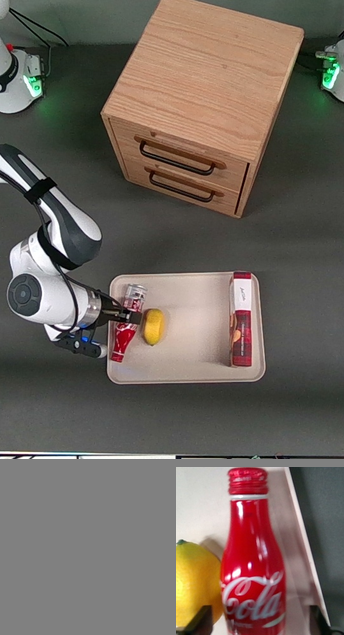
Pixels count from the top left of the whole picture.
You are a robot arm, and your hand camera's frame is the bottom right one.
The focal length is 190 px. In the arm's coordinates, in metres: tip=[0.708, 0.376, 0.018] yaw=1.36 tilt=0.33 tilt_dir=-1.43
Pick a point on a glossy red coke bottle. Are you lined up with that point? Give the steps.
Glossy red coke bottle: at (252, 590)
Spot straight below the gripper: (258, 611)
Offset right in the picture ≈ 0.005 m, ignoring height (the point only appears left of the landing spot because of the viewpoint)
Offset up in the picture ≈ 0.030 m
Picture right, in the arm's axes = (cos(yaw), sin(yaw)) = (cos(1.36), sin(1.36)) = (0.209, 0.978)
Picture up, in the arm's axes = (-sin(yaw), cos(yaw)) = (-0.978, 0.209)
Move = offset right · picture right + offset up · picture up = 0.005 · (0.209, 0.978) + 0.030 · (-0.978, 0.209) = (-0.028, 0.011) m
Target = tip + move = (0.708, 0.376) + (-0.028, 0.011) = (0.680, 0.387) m
Distance to move = √((-0.028)² + 0.011²) = 0.030 m
Lined up (within 0.02 m)? 0.030 ≥ 0.02, so no
